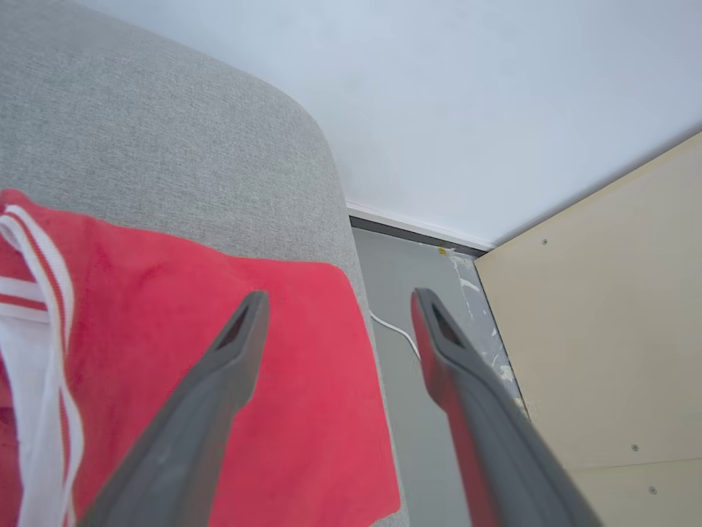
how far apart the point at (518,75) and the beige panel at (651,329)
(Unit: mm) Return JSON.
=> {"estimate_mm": 531}
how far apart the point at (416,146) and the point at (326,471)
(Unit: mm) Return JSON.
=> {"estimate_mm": 552}
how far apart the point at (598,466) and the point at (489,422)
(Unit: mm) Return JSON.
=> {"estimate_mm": 873}
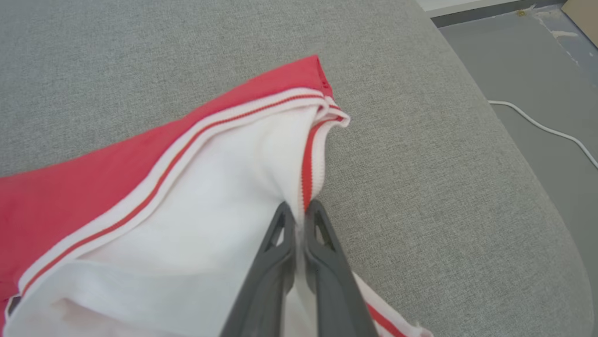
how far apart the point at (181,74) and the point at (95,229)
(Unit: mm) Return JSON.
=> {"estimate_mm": 124}
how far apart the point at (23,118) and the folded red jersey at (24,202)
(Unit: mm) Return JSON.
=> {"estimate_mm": 71}
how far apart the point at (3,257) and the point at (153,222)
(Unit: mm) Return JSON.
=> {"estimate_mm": 90}
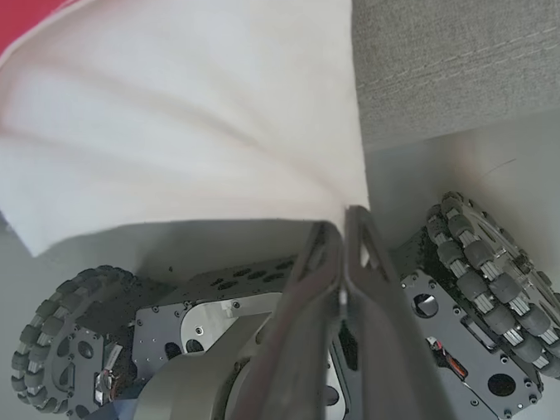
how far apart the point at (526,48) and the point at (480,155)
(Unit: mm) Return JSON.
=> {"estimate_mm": 287}
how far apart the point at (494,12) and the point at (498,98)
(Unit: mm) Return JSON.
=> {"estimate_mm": 34}
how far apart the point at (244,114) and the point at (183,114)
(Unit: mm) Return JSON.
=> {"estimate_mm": 28}
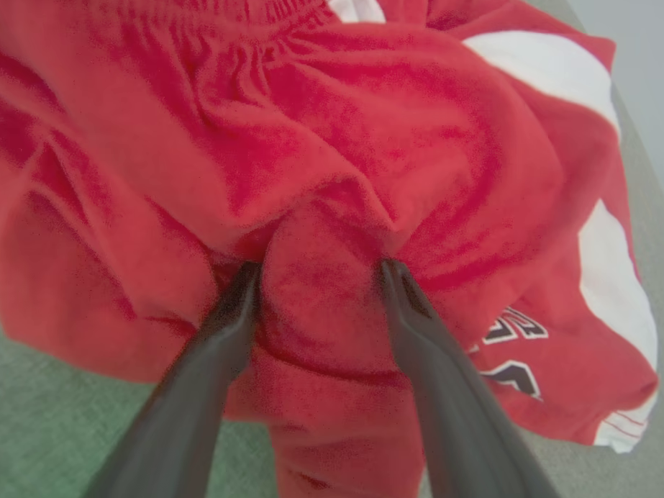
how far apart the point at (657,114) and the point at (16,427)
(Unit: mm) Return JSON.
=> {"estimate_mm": 467}
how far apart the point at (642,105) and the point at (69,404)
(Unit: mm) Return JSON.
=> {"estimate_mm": 453}
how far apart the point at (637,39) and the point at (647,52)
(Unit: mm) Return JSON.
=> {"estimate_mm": 13}
